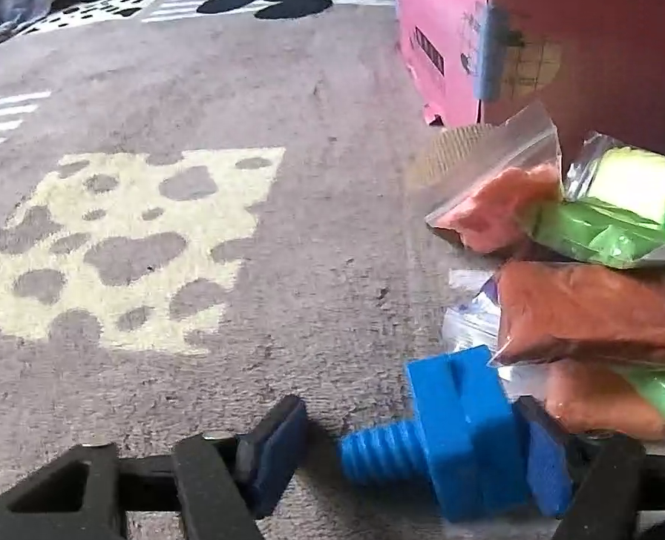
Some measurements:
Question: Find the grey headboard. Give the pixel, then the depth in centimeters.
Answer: Not in the image

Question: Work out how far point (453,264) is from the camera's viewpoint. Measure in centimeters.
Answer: 20.9

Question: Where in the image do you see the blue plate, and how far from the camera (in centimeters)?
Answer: Not in the image

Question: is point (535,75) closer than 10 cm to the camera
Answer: No

